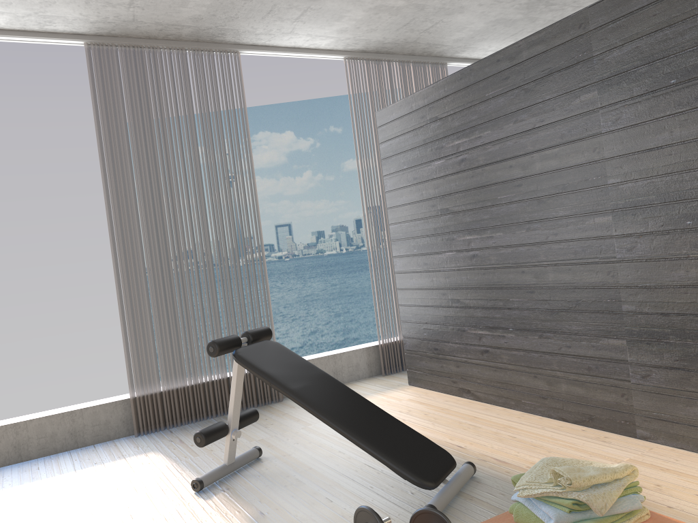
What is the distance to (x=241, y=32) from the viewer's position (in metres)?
4.38

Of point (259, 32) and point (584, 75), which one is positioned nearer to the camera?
point (584, 75)

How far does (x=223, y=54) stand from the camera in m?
4.59

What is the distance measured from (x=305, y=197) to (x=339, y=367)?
29.3 meters

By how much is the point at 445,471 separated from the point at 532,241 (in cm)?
147

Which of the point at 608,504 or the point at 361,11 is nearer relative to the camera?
the point at 608,504

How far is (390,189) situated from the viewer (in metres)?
4.63

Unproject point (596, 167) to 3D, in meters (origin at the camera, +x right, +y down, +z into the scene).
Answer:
(1.23, -0.47, 3.01)

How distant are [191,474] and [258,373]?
879mm

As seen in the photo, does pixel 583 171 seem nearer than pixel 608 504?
No

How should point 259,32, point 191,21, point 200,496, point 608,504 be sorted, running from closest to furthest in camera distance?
point 608,504
point 200,496
point 191,21
point 259,32

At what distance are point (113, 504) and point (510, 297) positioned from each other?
8.00 ft

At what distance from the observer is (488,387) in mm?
3910

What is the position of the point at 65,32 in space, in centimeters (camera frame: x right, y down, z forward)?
(-188, -152, 400)

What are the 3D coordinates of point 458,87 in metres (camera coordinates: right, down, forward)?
(0.69, -1.10, 3.83)

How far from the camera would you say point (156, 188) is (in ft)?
14.1

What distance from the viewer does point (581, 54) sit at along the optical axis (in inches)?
119

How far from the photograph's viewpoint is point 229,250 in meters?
4.54

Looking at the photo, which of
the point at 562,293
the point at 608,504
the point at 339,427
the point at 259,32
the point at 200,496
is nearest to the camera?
the point at 608,504

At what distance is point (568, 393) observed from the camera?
333 centimetres

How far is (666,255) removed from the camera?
2743 mm

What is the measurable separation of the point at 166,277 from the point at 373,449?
237 cm

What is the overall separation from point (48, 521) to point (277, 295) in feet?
103
